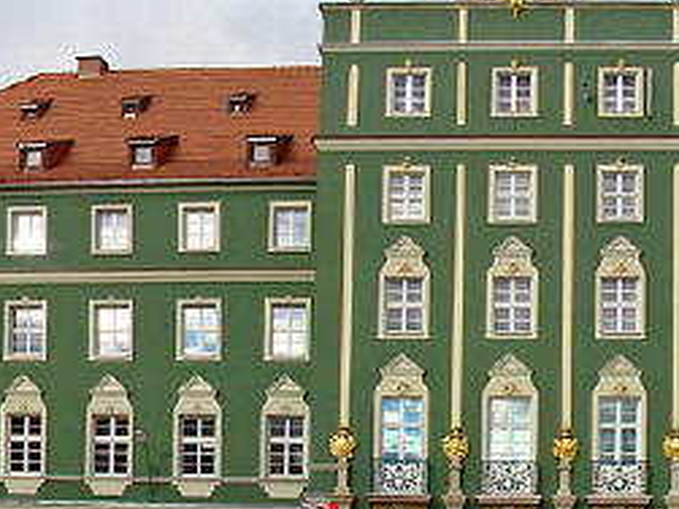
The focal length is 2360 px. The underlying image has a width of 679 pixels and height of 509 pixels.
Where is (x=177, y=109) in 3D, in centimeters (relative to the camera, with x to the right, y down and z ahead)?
(-456, -407, 6703)

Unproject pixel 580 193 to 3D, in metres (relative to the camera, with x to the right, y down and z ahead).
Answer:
(5.97, -1.51, 58.32)

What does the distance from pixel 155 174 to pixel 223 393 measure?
613cm

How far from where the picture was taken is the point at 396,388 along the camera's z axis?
58152 millimetres

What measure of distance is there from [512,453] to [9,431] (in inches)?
558

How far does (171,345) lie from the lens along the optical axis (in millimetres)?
62766

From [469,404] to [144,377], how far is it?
967 cm

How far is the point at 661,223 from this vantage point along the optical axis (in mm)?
57964

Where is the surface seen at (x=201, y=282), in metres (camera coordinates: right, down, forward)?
(-3.64, 0.75, 62.79)

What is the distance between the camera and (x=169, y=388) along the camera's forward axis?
62.6 m

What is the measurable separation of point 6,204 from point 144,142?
159 inches

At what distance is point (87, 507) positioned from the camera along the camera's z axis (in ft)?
205

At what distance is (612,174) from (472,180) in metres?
3.50

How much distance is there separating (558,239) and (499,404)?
171 inches

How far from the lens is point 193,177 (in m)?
62.9

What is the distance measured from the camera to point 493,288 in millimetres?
58528

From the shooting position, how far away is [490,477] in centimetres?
5743

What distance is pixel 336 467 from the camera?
57.8m
